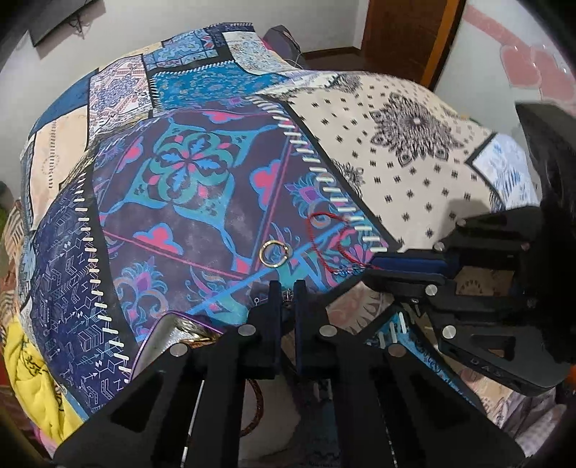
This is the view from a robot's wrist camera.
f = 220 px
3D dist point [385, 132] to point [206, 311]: 22.4 cm
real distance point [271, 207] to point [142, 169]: 11.5 cm
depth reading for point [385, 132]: 19.5 cm
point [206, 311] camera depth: 12.5 cm
